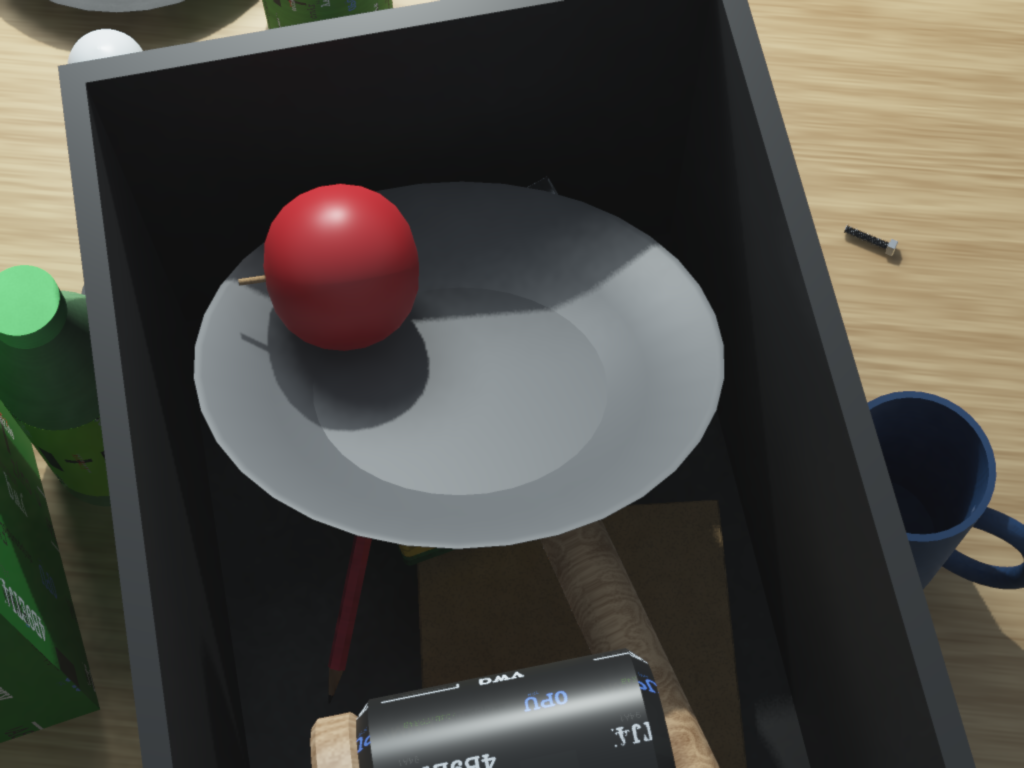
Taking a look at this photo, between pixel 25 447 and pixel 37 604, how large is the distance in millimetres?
120

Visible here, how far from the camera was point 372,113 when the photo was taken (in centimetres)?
72.4

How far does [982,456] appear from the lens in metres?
0.737

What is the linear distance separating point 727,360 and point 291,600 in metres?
0.226

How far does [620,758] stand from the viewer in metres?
0.561

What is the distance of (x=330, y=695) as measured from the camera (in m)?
0.758

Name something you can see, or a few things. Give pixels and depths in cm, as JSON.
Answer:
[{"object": "plate", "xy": [477, 380], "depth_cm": 68.8}]

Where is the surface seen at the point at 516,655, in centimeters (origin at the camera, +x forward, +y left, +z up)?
(74.0, -0.2, -11.3)

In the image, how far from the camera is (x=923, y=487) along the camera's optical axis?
815 millimetres

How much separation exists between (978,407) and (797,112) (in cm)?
17.9

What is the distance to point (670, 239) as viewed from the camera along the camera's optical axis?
88.1cm

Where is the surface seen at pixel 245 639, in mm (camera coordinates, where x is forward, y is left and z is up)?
(805, 120, -115)

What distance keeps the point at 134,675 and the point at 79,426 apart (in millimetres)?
187

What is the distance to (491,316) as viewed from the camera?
2.342ft

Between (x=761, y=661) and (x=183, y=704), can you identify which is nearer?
(x=183, y=704)

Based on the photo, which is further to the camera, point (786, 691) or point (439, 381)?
point (786, 691)

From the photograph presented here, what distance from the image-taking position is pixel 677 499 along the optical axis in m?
0.830

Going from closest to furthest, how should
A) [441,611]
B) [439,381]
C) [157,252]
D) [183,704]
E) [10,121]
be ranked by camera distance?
[183,704], [439,381], [441,611], [157,252], [10,121]
